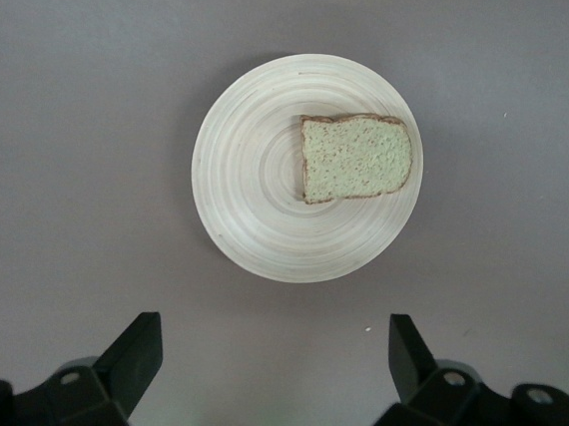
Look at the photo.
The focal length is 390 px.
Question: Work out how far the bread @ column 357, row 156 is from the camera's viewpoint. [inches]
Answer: 19.8 inches.

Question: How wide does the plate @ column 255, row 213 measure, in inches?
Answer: 11.7 inches wide.

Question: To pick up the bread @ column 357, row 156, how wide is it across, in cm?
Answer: I'd put it at 13.9 centimetres.

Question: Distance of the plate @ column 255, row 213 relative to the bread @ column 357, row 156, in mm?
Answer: Around 157 millimetres, point to point.

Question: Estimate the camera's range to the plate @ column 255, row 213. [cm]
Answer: Approximately 52.2 centimetres.

